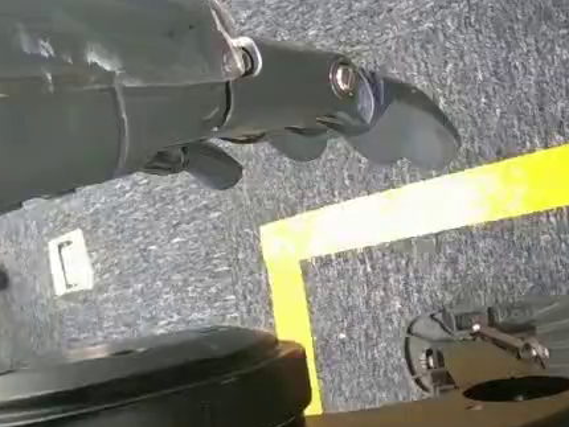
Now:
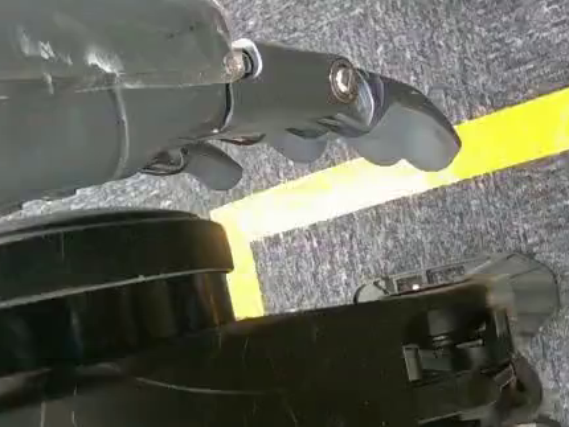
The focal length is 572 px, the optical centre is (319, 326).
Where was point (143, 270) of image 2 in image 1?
out of view
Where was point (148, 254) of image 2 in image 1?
[224, 422]
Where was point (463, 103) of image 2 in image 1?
[538, 131]
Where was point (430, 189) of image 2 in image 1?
[496, 220]
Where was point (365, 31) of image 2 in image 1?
[434, 47]
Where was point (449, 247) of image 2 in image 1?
[513, 283]
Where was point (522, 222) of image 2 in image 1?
out of view
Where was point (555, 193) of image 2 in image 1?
out of view
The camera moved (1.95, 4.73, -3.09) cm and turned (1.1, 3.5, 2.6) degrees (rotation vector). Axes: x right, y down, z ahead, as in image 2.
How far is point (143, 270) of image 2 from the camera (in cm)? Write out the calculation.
Same point in image 1: out of view, so can't triangulate
Depth ≈ 16.2 cm
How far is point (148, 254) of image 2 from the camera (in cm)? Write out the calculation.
Same point in image 1: (224, 422)
Lens distortion: small
Without the rotation = (224, 422) rotated by (-1.1, -3.5, -2.6) degrees = (192, 440)
Shift in y = 440 - 254 = 186 px
Pixels from centre = 440 - 326 = 114 px
Depth = (focal length · move down - pixels from centre · move ahead) / shift = (572 · 4.73 - 114 · (-3.09)) / 186 = (2705.56 - (-352.26)) / 186 = 3057.82 / 186 = 16.4 cm
